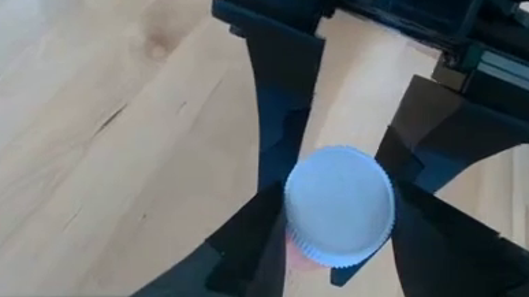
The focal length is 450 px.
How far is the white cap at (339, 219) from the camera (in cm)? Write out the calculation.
Actual size ≈ 2.7 cm
Edge pixels: (339, 147), (339, 266)
Apparent size = 266 − 147 = 119 px
Distance = focal length × actual size / apparent size = 450 × 2.7 / 119 = 10.2 cm
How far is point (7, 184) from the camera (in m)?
0.28
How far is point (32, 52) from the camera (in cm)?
34.3
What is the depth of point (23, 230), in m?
0.27
